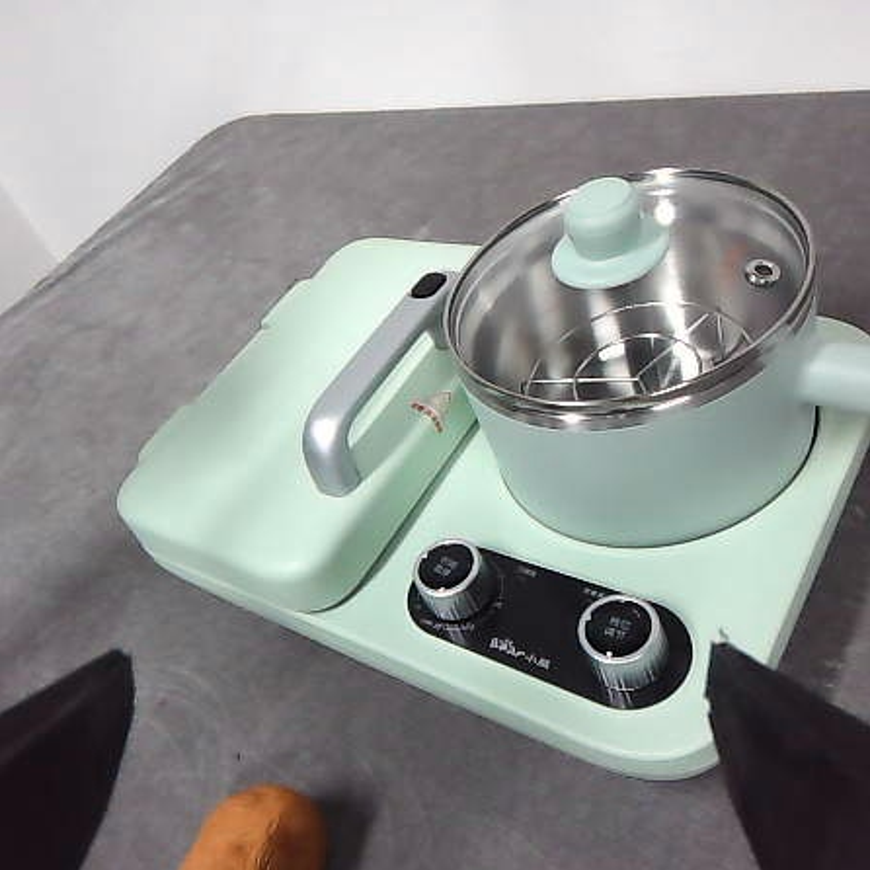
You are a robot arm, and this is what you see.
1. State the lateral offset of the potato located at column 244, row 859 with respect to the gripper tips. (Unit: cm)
left by 7.3
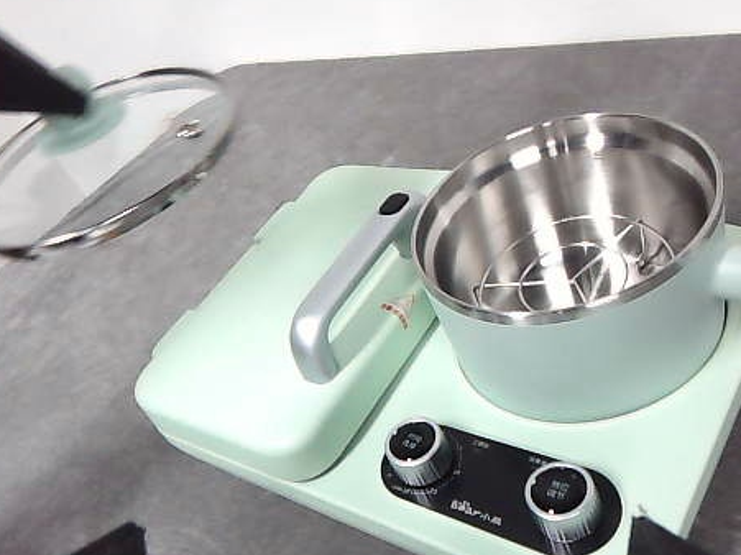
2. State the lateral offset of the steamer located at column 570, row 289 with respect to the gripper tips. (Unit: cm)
right by 10.3
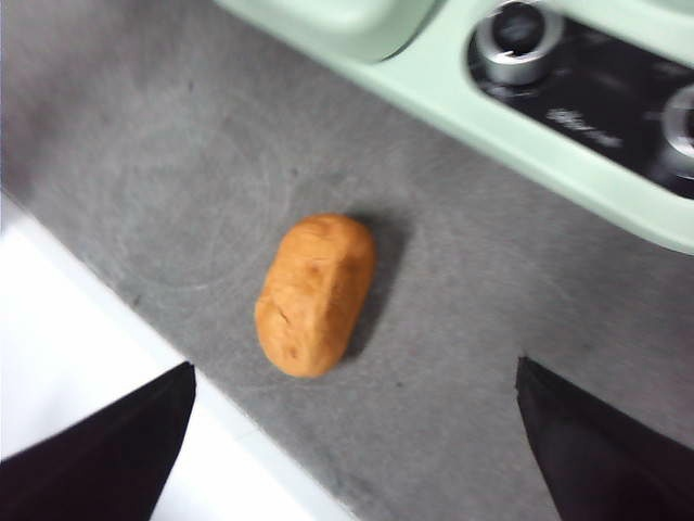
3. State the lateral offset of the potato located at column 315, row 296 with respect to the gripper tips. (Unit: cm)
left by 2.2
